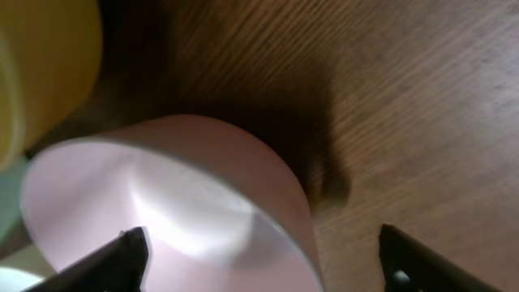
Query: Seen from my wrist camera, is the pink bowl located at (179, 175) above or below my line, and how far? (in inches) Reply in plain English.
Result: 0.2 inches up in the wrist view.
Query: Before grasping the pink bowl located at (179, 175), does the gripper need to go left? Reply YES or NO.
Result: YES
